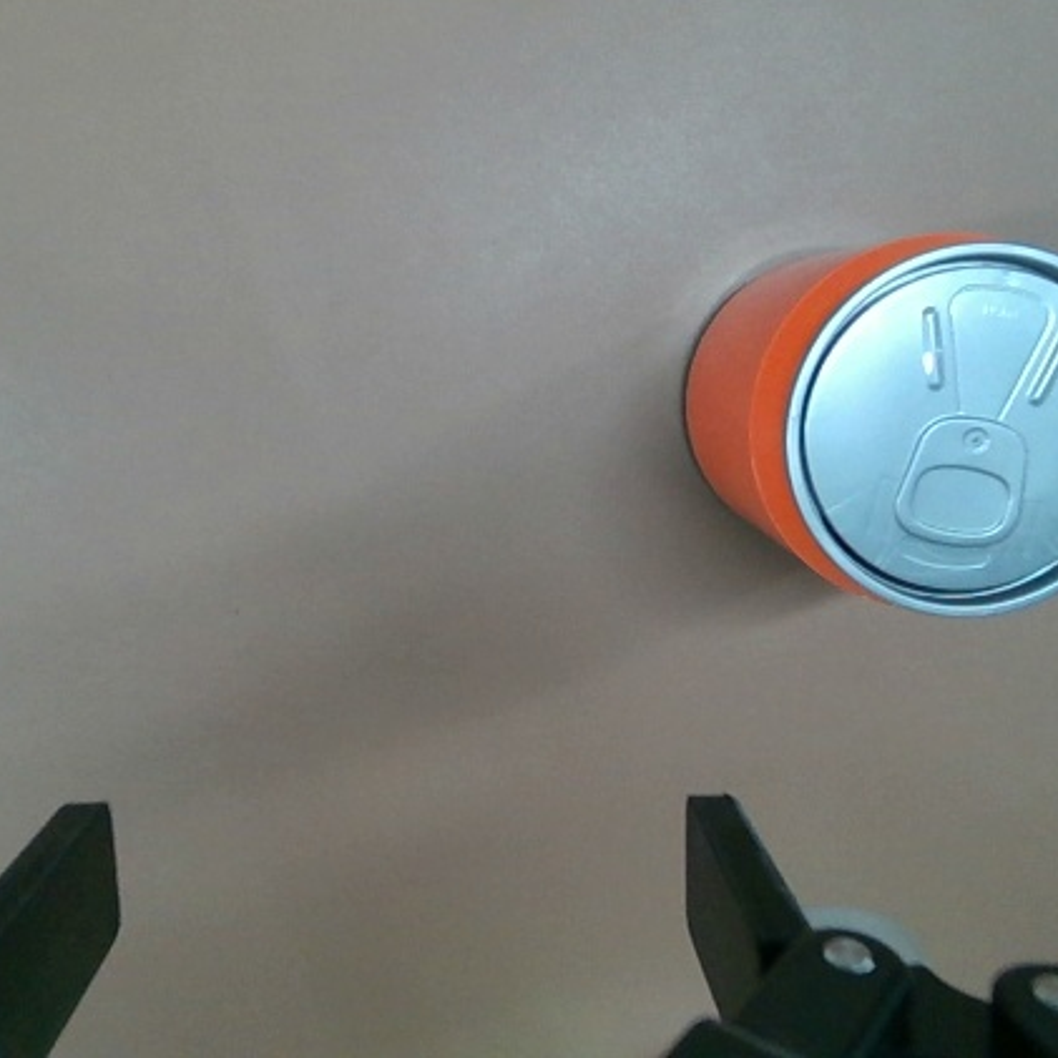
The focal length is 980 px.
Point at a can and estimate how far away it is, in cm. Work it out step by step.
Position in the image: (931, 410)
Endpoints: (927, 234), (927, 611)
Apparent span = 611 - 234 = 377 px
Real span: about 16.8 cm
Distance from the camera = focal length * real span / apparent span = 980 * 16.8 / 377 = 43.7 cm
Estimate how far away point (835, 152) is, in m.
0.599
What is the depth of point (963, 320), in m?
0.418
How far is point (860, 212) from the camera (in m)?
0.604
